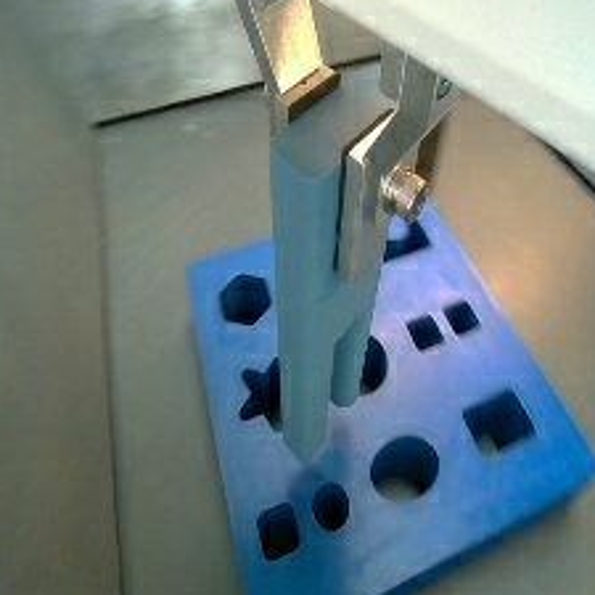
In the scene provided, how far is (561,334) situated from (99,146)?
21.36 inches

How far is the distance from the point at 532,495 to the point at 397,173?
21.3 centimetres

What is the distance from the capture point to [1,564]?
0.222 meters

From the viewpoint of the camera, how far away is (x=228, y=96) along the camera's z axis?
1.916ft

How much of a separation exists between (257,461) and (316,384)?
0.306 feet

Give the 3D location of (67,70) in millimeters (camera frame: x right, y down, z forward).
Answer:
(-299, -221, 545)

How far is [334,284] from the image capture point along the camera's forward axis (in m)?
0.154

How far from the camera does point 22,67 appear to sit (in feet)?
1.584

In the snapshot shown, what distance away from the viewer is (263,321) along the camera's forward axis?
319 mm

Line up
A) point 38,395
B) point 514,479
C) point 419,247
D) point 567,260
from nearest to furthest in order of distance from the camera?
point 514,479 → point 38,395 → point 419,247 → point 567,260

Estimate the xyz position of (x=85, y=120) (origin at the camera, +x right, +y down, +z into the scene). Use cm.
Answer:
(-27.3, -17.2, 54.1)

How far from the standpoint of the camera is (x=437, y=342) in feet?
1.041

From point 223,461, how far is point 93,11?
0.496 m

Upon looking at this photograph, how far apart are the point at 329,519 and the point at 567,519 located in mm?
173

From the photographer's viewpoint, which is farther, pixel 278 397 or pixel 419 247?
pixel 419 247

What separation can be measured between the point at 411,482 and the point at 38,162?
416 mm

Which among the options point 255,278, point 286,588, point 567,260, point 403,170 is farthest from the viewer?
point 567,260

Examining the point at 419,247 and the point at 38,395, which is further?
the point at 419,247

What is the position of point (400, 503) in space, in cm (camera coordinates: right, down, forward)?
(6.2, 9.4, 24.6)

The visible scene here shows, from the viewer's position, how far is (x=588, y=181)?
47.6 cm

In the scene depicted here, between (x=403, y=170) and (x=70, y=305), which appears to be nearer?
(x=403, y=170)

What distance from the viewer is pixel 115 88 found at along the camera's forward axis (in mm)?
553

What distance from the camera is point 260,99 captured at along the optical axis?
1.897ft
